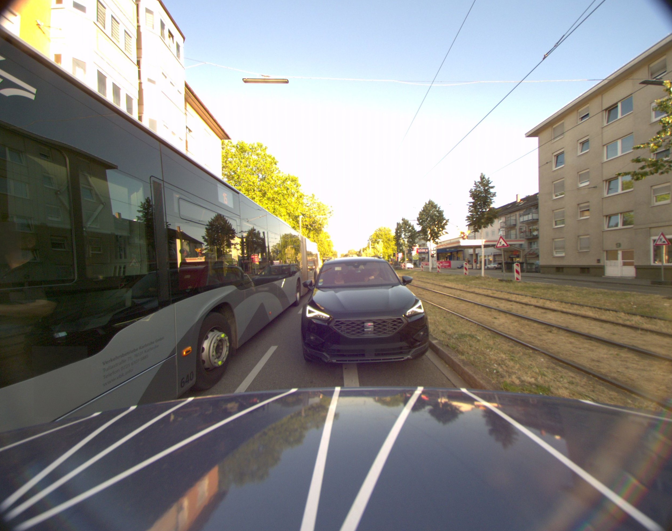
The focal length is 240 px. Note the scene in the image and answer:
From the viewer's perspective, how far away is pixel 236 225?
4067 mm

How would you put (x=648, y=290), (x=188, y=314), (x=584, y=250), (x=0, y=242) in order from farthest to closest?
1. (x=584, y=250)
2. (x=648, y=290)
3. (x=188, y=314)
4. (x=0, y=242)

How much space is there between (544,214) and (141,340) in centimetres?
3177

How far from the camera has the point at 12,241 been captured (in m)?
1.32

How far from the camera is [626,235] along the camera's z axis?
56.7 feet

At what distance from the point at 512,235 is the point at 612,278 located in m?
36.7

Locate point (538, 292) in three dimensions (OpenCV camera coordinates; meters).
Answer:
(9.50, 1.25, 11.35)

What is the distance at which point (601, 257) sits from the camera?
18839mm

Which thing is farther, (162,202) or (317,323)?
(317,323)

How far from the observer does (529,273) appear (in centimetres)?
2558

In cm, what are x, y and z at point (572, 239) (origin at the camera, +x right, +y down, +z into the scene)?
(2068, -231, 2115)

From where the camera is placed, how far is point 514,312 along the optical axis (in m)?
7.39

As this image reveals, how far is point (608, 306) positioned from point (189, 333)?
11582 millimetres

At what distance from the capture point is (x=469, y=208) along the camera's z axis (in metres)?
17.1

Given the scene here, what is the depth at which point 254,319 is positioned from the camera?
4461mm

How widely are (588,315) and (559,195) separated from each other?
24.1 metres

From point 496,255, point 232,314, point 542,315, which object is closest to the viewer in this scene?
point 232,314

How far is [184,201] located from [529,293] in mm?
13637

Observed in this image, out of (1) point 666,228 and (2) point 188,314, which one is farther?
(1) point 666,228

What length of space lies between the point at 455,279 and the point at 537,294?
25.5 feet

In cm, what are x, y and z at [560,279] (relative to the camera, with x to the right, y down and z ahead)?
(1770, 111, 1911)

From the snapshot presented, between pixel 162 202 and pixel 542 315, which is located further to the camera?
pixel 542 315

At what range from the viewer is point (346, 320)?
3135 mm
